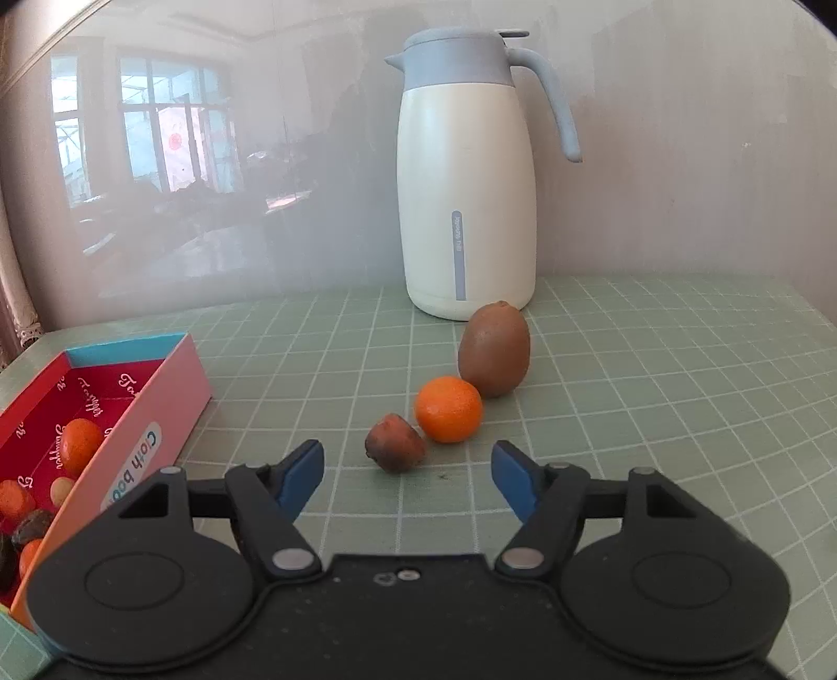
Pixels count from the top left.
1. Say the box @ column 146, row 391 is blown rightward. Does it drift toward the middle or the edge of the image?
the middle
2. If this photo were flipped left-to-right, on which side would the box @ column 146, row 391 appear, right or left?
right
